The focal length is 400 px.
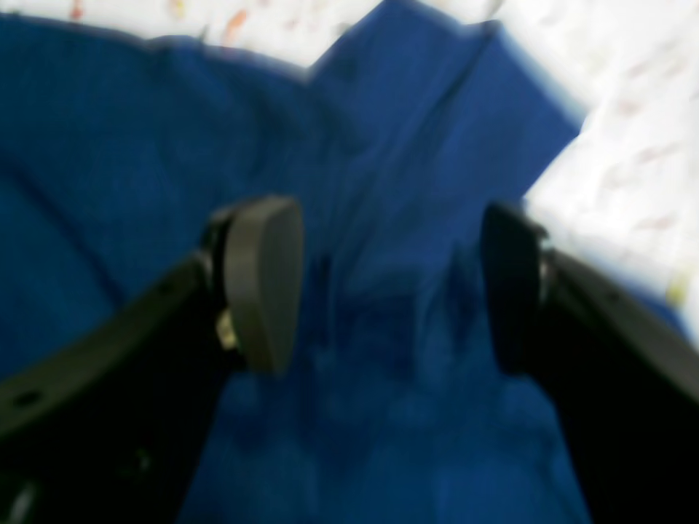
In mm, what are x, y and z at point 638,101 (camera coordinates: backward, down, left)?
(-188, -81, -146)

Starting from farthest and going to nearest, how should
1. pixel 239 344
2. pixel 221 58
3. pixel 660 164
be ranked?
pixel 221 58 > pixel 660 164 > pixel 239 344

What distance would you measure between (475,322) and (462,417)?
5.3 cm

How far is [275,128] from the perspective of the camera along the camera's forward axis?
0.721 feet

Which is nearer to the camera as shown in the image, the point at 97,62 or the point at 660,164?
the point at 660,164

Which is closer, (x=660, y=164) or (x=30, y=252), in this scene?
(x=660, y=164)

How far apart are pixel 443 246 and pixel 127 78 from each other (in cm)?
19.8

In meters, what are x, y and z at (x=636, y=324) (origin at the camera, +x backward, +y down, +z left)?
(-0.063, 0.011, -0.048)

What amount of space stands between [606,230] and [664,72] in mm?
83

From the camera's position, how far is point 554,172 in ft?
0.65

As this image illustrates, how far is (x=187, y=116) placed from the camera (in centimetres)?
22.8

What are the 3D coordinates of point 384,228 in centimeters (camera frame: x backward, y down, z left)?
(-21.0, -1.7, -1.9)

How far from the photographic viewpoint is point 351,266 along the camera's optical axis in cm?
21.4

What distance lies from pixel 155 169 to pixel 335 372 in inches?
5.95

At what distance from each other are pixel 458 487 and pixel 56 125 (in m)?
0.30

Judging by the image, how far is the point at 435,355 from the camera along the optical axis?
0.687ft

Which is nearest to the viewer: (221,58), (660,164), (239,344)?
(239,344)

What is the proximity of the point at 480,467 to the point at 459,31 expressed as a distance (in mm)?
233

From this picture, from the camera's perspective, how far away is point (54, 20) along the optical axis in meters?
0.24

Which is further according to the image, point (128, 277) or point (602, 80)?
point (128, 277)

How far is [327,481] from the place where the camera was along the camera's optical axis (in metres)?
0.23

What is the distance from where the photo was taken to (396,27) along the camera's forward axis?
0.680 feet

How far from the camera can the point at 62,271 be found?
245 millimetres
